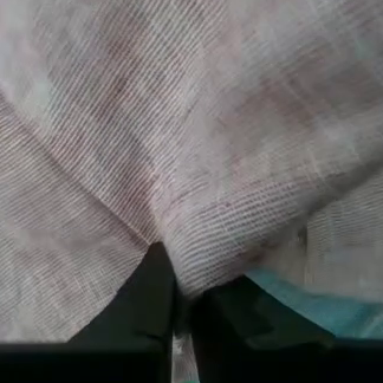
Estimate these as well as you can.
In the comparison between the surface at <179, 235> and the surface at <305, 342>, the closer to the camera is the surface at <305, 342>.
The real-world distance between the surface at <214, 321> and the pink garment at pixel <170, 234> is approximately 2.0 cm.
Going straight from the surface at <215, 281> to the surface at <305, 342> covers 2.4 cm.
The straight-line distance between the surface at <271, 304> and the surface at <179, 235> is 2.4 cm.
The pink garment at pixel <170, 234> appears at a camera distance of 8.4 cm.
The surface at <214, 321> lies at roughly 7.3 cm from the camera.
